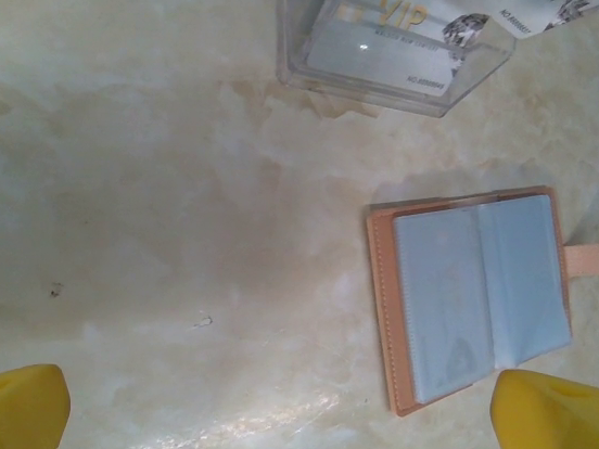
nearer item, the surface at [117, 448] vs the surface at [589, 203]: The surface at [117, 448].
the surface at [315, 52] depth estimate: 7.6 inches.
the surface at [523, 100] camera range: 11.4 inches.
